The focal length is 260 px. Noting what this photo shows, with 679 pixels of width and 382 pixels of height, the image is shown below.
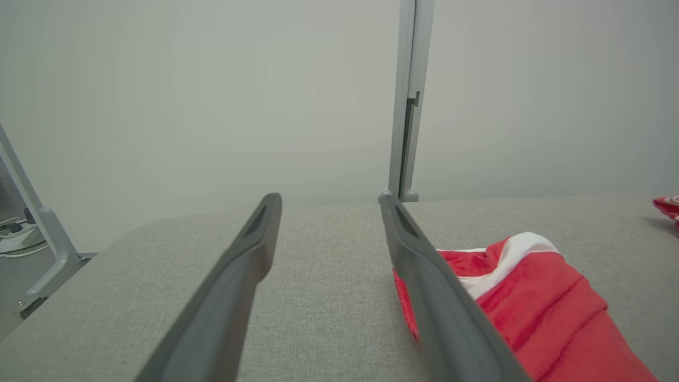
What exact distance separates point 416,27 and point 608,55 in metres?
0.470

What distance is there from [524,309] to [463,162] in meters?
0.563

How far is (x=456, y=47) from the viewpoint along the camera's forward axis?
0.572 m

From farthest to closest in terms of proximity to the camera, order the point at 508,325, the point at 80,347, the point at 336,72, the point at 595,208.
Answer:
the point at 336,72 → the point at 595,208 → the point at 80,347 → the point at 508,325

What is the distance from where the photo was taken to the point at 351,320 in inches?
9.21

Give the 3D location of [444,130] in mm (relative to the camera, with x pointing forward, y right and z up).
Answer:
(657, 267, 132)

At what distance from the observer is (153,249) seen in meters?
0.358

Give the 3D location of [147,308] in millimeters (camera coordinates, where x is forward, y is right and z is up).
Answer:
(258, -195, -129)

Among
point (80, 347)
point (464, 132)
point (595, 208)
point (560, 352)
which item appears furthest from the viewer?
point (464, 132)

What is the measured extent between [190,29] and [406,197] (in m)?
0.659

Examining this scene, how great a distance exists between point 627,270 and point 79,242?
1256 mm

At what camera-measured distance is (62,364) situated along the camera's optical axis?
8.14 inches

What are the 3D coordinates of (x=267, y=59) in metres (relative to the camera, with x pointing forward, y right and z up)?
(0.576, -0.157, 0.274)

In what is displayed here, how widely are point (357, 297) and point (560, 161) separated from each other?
0.759 m

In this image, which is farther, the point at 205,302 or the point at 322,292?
the point at 322,292

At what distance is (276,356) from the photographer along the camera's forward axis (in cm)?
20.9

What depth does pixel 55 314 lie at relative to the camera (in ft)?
0.850

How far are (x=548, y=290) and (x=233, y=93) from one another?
2.127ft

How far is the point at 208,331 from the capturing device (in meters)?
0.055

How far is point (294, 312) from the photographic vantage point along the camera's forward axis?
245mm

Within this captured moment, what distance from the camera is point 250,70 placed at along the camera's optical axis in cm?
58.5

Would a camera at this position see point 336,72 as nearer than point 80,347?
No
